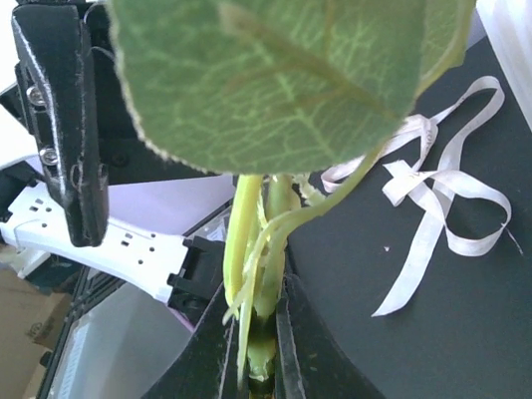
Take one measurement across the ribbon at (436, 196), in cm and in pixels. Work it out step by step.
Physical size ≈ 13.1 cm
Edge pixels: (386, 194), (507, 200)
Size in the image = √((507 - 386)² + (200 - 194)²) = 121 px
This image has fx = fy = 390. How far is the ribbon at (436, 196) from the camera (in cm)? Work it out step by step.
Depth = focal length · physical size / size in the image = 390 · 13.1 / 121 = 42.2 cm
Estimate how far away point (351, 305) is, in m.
0.44
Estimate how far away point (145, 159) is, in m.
0.16
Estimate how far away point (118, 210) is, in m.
0.77
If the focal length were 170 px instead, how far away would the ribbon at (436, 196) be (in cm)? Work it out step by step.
Depth = focal length · physical size / size in the image = 170 · 13.1 / 121 = 18.4 cm
